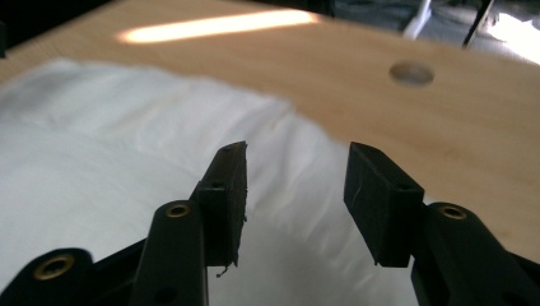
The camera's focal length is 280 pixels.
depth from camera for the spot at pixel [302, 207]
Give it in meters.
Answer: 0.214 m
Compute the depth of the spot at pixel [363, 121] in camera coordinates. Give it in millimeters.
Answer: 278 mm
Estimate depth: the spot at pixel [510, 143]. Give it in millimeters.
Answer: 248 mm
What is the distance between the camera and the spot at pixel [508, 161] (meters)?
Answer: 0.237 m
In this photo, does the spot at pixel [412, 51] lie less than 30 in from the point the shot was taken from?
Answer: yes
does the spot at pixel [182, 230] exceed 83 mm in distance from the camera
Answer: no
